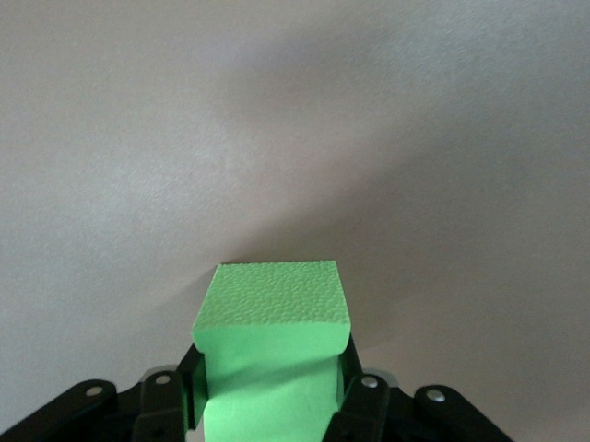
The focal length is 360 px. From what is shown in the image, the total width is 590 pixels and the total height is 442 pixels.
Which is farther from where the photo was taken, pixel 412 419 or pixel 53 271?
pixel 53 271

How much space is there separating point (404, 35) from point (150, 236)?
0.507ft

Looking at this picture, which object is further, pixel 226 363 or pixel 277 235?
pixel 277 235

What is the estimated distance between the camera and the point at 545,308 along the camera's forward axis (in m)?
0.197

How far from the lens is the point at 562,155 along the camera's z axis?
17.6cm

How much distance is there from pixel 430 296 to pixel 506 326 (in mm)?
50

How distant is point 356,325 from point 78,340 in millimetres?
153

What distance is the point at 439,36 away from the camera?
0.161m

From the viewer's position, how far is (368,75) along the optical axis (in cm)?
16.5

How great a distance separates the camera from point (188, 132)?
0.553 ft

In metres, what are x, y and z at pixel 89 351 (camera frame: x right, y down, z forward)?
(-0.115, 0.070, 0.196)

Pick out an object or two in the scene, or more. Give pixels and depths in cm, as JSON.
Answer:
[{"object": "green block", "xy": [272, 354], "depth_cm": 13.7}]

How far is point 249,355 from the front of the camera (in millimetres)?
137

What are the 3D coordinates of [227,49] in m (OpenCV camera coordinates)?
(-0.032, -0.079, 0.160)

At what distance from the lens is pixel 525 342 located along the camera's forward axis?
202mm

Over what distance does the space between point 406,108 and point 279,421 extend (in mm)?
149

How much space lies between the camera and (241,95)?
0.165 m

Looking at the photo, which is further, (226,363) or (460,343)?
(460,343)
